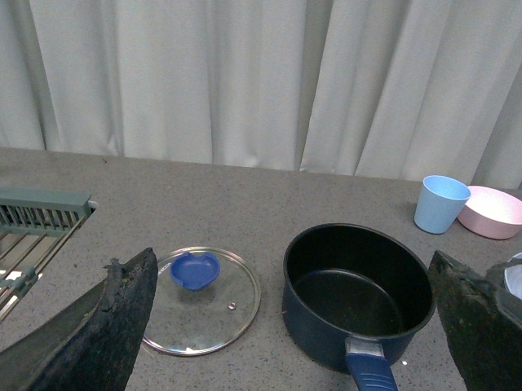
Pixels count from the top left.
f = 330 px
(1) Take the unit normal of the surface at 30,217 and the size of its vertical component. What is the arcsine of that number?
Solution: 2 deg
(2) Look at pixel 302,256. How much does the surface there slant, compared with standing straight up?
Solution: 5 deg
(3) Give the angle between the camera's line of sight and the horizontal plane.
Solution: 32 deg
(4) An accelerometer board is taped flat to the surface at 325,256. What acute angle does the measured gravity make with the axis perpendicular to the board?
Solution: 87 deg
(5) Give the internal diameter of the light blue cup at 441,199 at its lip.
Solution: 73 millimeters
